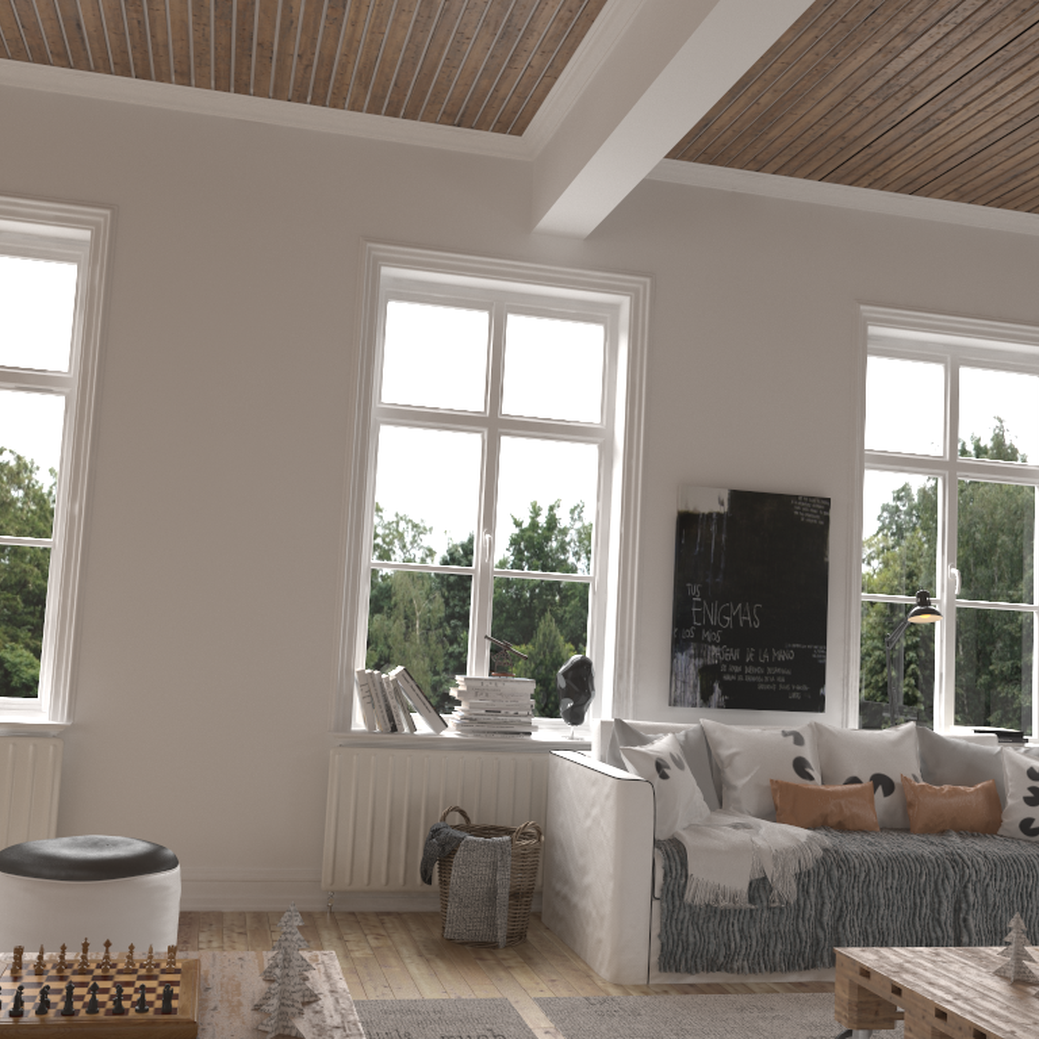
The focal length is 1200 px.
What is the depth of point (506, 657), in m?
4.756
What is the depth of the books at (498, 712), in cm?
480.1
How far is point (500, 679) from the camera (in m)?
4.793
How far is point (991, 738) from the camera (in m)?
5.272
